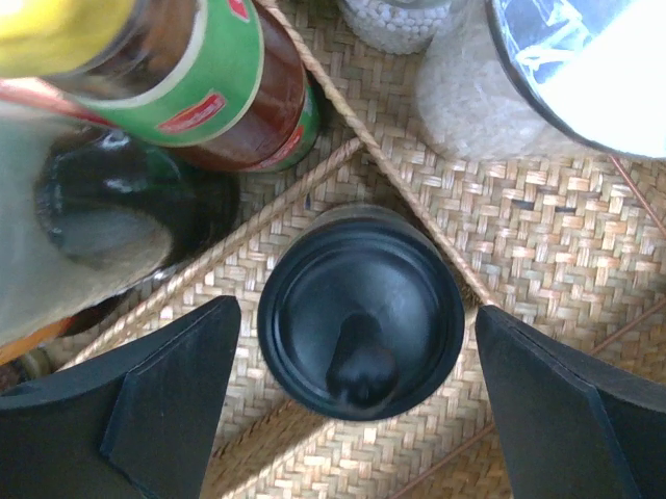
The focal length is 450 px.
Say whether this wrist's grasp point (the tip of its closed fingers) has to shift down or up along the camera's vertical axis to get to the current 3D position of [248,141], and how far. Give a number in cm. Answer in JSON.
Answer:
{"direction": "up", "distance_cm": 5.0}

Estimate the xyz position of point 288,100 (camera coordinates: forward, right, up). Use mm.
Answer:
(129, -12, 43)

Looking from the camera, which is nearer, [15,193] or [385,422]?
[15,193]

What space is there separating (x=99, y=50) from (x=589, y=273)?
0.25 m

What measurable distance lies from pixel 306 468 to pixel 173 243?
6.36 inches

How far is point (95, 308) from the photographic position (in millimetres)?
217

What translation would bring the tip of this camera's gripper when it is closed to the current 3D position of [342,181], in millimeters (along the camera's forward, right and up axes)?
(84, -2, 55)

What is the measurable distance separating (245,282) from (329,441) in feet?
0.34

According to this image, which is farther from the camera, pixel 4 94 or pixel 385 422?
pixel 385 422

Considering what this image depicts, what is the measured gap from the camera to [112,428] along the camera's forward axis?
0.08 meters

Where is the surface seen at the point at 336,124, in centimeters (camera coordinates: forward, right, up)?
(22.8, 0.2, 6.3)

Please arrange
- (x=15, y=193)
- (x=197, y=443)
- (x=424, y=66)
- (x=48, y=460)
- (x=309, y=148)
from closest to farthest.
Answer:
(x=48, y=460)
(x=15, y=193)
(x=197, y=443)
(x=424, y=66)
(x=309, y=148)

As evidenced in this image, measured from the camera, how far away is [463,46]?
0.372ft

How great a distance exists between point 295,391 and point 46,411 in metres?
0.08

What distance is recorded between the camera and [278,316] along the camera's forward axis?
129 millimetres

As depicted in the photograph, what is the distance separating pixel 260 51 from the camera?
4.08 inches

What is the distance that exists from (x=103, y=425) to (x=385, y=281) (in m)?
0.07

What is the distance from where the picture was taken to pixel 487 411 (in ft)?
0.81

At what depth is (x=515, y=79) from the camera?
0.08m

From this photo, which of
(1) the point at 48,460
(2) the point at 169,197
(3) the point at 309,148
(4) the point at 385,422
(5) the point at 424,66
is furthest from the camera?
(4) the point at 385,422

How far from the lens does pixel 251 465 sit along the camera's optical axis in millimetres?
210

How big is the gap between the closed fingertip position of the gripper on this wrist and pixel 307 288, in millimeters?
29

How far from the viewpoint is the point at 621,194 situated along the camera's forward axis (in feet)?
0.74

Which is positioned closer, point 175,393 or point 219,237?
point 175,393

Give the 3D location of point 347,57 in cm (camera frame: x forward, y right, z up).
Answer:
(22.5, 0.7, 9.6)

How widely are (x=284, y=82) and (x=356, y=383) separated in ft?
0.26

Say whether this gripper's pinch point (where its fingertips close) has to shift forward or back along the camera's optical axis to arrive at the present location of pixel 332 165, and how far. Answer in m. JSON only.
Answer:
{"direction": "forward", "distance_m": 0.026}
